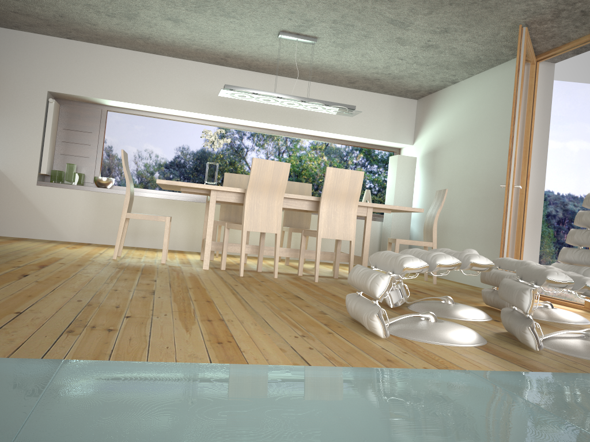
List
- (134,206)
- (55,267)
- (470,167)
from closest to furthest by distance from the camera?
(55,267) < (470,167) < (134,206)

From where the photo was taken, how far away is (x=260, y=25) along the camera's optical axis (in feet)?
16.9

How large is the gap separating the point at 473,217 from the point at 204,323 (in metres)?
4.25

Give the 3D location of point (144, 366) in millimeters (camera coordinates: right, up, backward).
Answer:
(-471, -505, -1597)

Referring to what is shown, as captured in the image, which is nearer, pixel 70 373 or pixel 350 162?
pixel 70 373

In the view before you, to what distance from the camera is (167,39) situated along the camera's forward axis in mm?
5855

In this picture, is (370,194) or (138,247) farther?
(370,194)

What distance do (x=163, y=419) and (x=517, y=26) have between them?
15.1 ft

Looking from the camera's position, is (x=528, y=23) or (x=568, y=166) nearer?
(x=528, y=23)

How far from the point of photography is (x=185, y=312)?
99.5 inches

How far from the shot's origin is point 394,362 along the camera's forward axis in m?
1.96

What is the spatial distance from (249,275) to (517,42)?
11.1 ft

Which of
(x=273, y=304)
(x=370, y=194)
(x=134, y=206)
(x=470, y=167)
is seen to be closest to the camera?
(x=273, y=304)

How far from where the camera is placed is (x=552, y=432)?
138 cm

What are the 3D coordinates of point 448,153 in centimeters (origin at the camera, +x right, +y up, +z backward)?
(193, 65, -643)

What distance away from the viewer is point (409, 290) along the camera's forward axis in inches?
179

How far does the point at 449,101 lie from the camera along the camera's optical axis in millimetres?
6537

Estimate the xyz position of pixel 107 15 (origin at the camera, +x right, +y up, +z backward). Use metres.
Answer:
(-1.94, 1.98, -5.29)

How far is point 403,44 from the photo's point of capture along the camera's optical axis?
5.29 metres

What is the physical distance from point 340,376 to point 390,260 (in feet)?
3.10

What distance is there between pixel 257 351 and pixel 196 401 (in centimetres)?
58

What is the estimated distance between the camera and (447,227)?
6.28 m

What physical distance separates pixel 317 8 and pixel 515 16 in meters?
1.72
